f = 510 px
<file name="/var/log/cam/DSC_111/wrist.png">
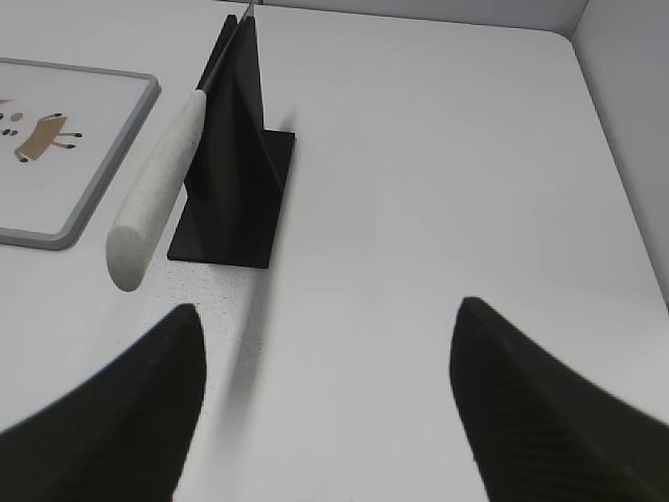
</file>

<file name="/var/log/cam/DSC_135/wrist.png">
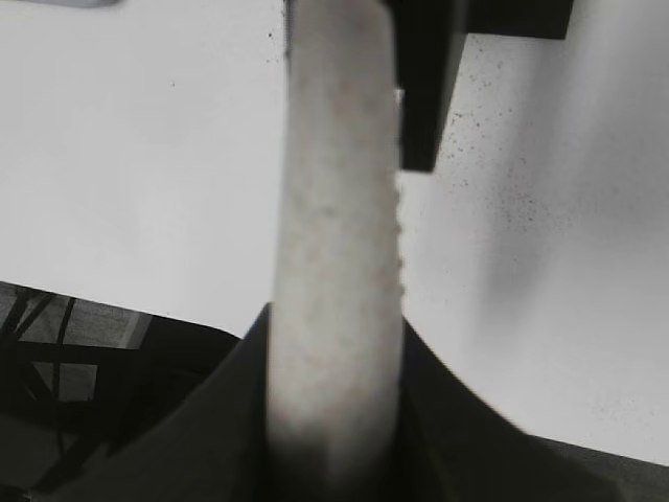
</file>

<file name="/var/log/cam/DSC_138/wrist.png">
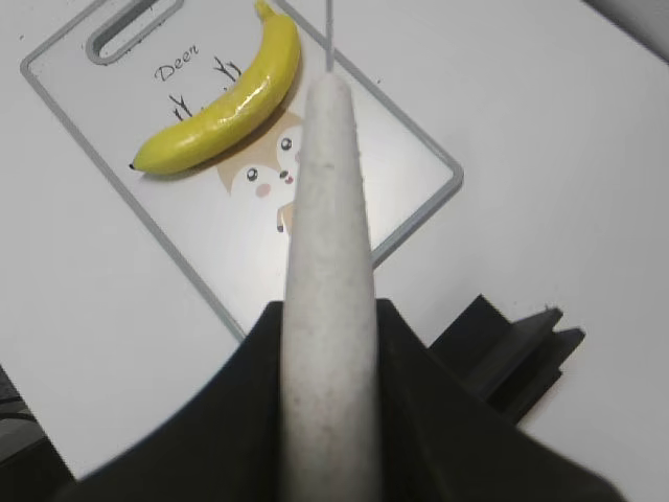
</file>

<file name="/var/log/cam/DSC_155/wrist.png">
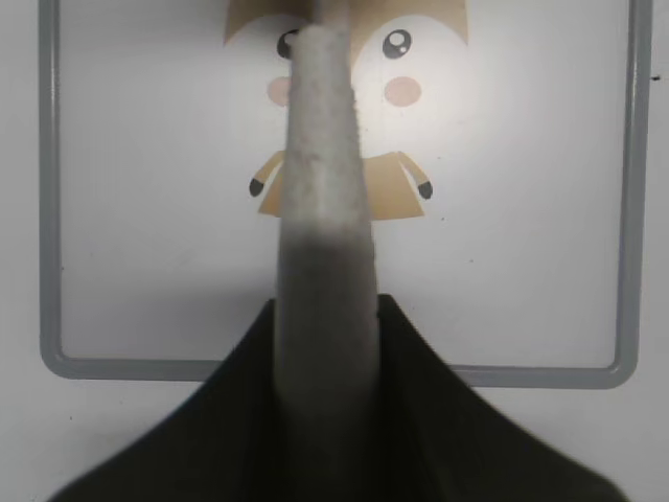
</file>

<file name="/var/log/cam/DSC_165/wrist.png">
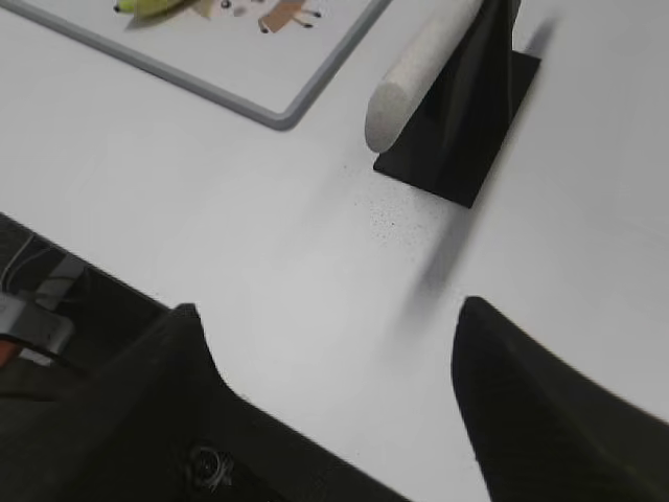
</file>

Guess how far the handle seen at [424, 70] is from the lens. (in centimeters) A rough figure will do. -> 24 cm
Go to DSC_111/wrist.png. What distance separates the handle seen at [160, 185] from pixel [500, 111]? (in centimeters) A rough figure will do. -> 40 cm
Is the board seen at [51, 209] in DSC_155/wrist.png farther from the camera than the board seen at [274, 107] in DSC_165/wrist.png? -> no
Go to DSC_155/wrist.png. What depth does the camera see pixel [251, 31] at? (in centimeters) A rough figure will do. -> 19 cm
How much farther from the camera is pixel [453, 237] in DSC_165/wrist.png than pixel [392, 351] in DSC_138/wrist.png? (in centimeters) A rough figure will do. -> 26 cm
